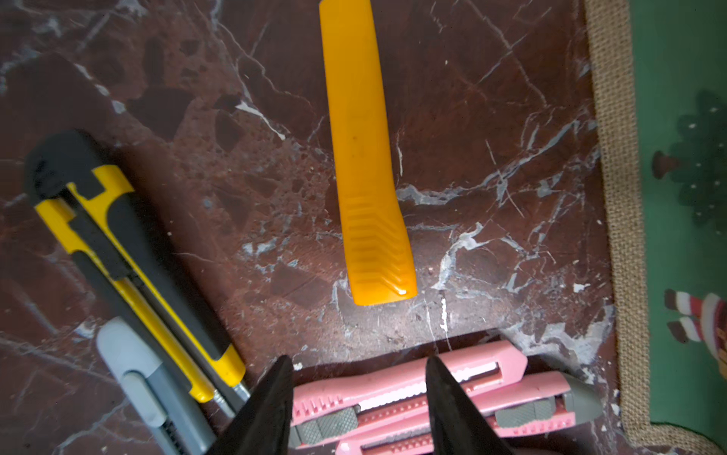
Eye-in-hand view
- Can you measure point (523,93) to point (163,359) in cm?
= 22.8
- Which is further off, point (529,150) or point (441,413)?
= point (529,150)
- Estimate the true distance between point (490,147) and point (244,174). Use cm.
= 12.9
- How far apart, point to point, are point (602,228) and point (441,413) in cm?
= 13.7
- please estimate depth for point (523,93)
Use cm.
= 12.7
